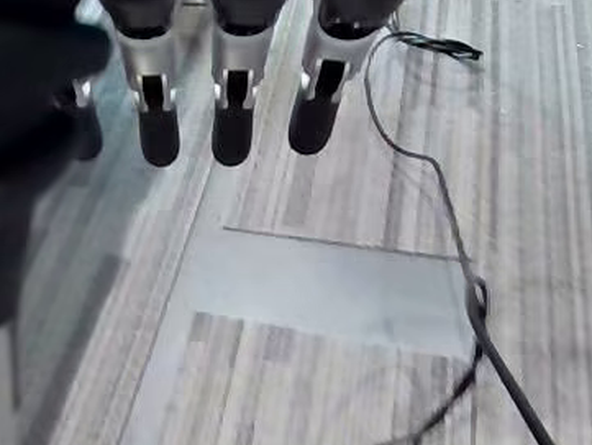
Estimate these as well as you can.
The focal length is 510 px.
[INFO] farther item, the spot at pixel x=535, y=385 vs the spot at pixel x=63, y=48: the spot at pixel x=535, y=385
[INFO] farther from viewpoint the spot at pixel x=355, y=105 vs the spot at pixel x=443, y=298: the spot at pixel x=355, y=105
[INFO] distance between the spot at pixel x=263, y=355 and the spot at pixel x=535, y=385: 279 mm
[INFO] the spot at pixel x=263, y=355 distance to camera: 575 mm
[INFO] sensor-to-spot at pixel x=286, y=362 distance: 570 mm
